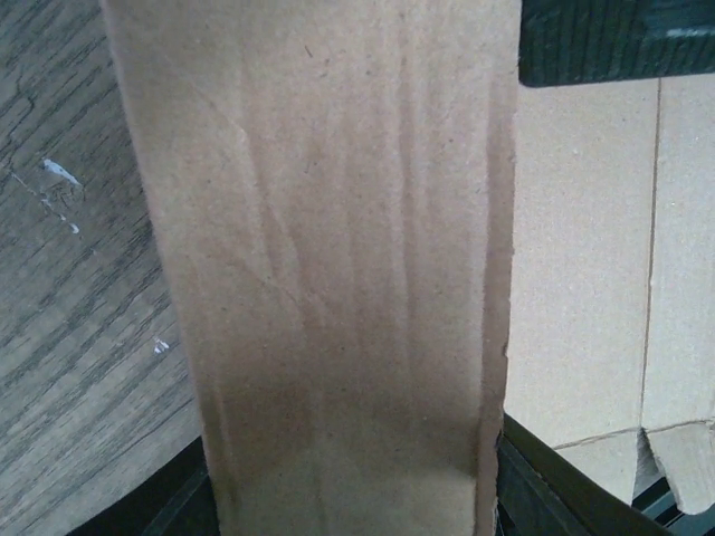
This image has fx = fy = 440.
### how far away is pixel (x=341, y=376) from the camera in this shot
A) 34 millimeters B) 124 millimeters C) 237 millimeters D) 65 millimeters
D

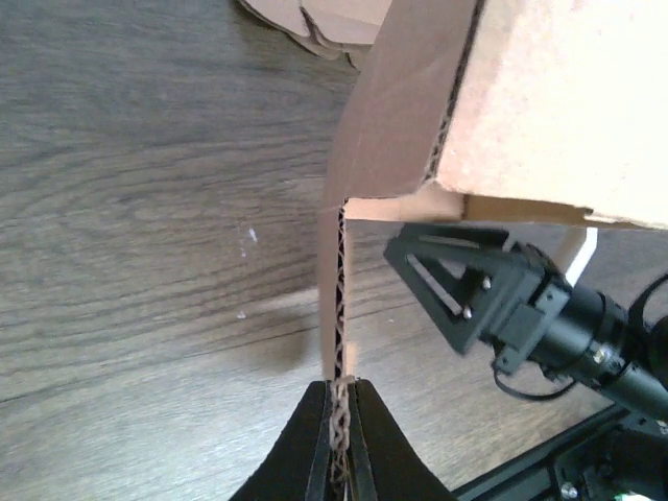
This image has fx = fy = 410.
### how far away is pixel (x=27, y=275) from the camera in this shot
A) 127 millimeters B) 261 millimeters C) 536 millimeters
B

